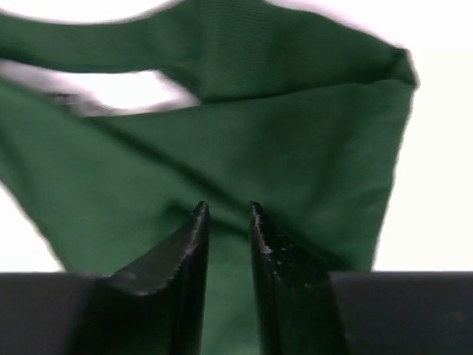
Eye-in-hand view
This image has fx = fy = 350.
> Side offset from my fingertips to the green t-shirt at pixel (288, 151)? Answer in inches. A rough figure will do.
right by 1 inch
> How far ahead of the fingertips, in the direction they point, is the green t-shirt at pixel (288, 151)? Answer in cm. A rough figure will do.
approximately 3 centimeters
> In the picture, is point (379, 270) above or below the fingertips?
below
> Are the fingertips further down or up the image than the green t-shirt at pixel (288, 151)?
down
